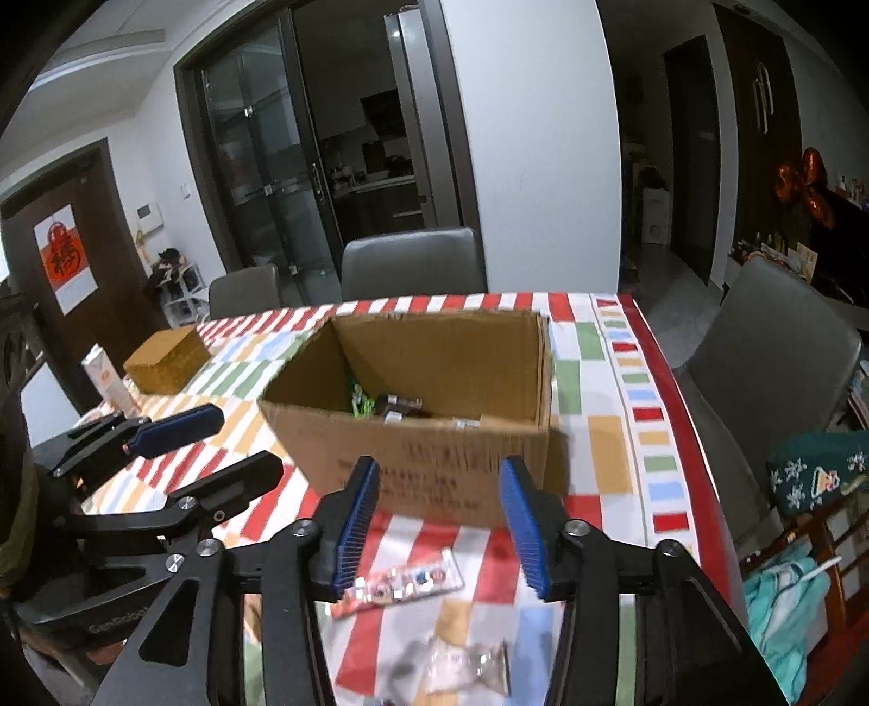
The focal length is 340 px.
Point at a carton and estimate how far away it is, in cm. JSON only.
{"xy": [481, 366], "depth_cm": 34.3}
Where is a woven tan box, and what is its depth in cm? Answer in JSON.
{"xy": [167, 361], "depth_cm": 55.5}
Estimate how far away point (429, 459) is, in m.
0.224
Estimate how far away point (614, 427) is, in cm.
35.2
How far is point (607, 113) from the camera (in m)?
0.838
